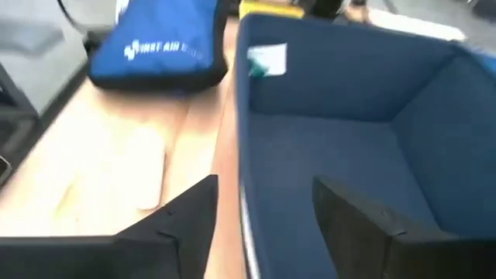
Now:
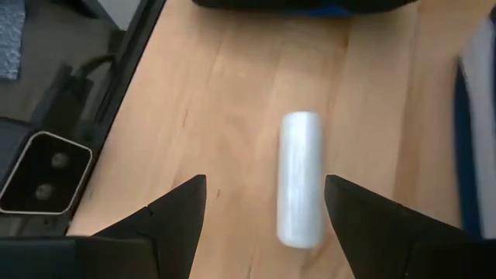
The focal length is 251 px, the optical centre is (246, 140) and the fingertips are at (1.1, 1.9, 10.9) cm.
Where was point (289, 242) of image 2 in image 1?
[142, 207]
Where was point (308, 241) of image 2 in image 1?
[153, 206]
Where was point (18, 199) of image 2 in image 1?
out of view
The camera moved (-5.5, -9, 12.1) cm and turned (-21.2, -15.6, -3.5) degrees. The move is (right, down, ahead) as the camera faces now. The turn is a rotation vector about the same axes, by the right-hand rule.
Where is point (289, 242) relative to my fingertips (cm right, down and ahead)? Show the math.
Match in image 1: (142, 207)
Lens distortion: small
With the camera's turn undone = (142, 207) rotated by (21.2, 15.6, 3.5) degrees = (217, 107)
Disparity in y = 107 - 242 = -135 px
Pixels from centre = 107 - 140 = -33 px
Depth = (focal length * move down - pixels from centre * move ahead) / disparity = (251 * (-9) - (-33) * 12.1) / (-135) = (-2259 - (-399.3)) / (-135) = -1859.7 / (-135) = 13.8 cm
Right of the camera = (x - centre x) * depth / focal length = (289 - 246) * 13.8 / 251 = 2.4 cm
Down from the camera = (y - centre y) * depth / focal length = (242 - 140) * 13.8 / 251 = 5.6 cm
Offset = (right, down, depth) - fingertips = (2.4, 5.6, 13.8) - (1.1, 1.9, 10.9) = (1.3, 3.7, 2.9) cm
Is that point where the fingertips would close? no
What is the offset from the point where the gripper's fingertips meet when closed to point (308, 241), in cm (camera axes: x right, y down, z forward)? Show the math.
Match in image 1: (153, 206)
Lens distortion: small
With the camera's turn undone = (153, 206) rotated by (21.2, 15.6, 3.5) degrees = (226, 107)
Disparity in y = 107 - 241 = -134 px
Pixels from centre = 107 - 140 = -33 px
Depth = (focal length * move down - pixels from centre * move ahead) / disparity = (251 * (-9) - (-33) * 12.1) / (-134) = (-2259 - (-399.3)) / (-134) = -1859.7 / (-134) = 13.9 cm
Right of the camera = (x - centre x) * depth / focal length = (308 - 246) * 13.9 / 251 = 3.4 cm
Down from the camera = (y - centre y) * depth / focal length = (241 - 140) * 13.9 / 251 = 5.6 cm
Offset = (right, down, depth) - fingertips = (3.4, 5.6, 13.9) - (1.1, 1.9, 10.9) = (2.3, 3.7, 3.0) cm
Is that point where the fingertips would close? no
